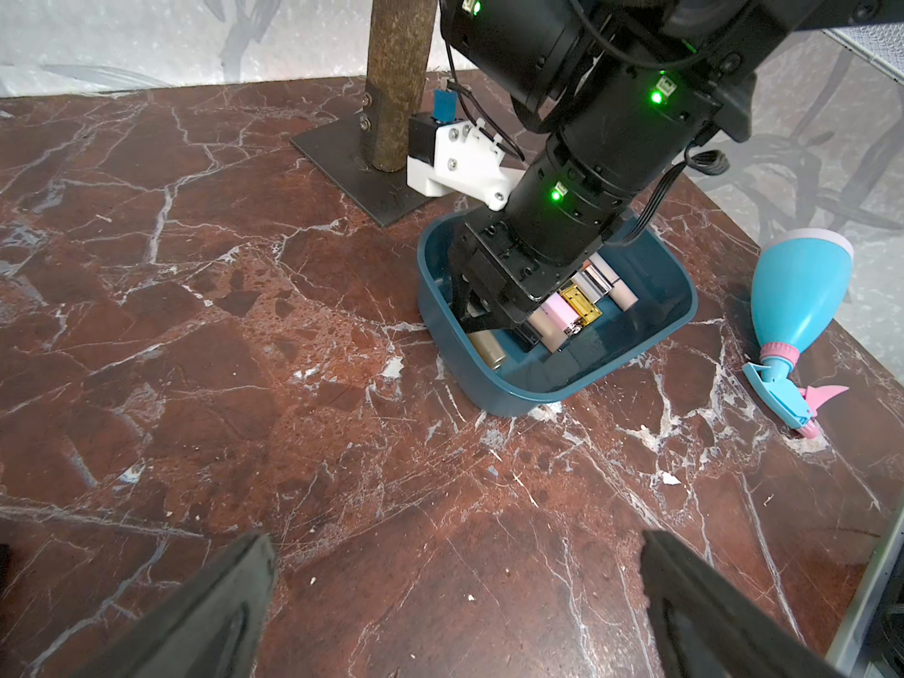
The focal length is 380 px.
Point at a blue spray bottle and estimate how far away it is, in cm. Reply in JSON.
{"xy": [804, 264], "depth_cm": 41.4}
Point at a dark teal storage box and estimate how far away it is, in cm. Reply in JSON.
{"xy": [537, 377], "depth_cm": 33.3}
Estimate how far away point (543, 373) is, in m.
0.337
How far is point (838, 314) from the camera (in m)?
0.558
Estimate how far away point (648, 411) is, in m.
0.351
